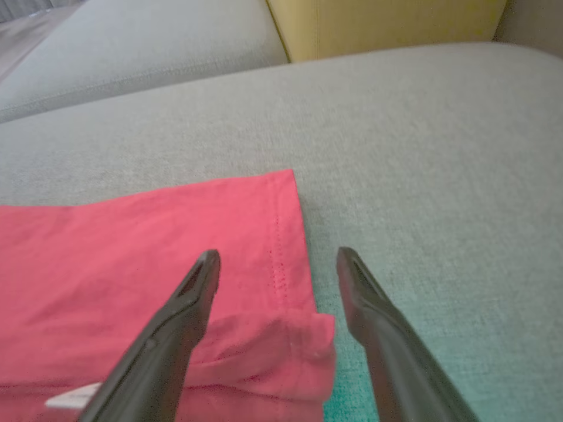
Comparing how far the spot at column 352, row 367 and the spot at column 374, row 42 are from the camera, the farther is the spot at column 374, row 42.
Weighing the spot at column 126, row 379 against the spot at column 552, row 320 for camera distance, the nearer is the spot at column 126, row 379.
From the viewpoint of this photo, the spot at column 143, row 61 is 0.48 m away.
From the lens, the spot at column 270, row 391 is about 0.10 m away.
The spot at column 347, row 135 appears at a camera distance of 0.22 m.
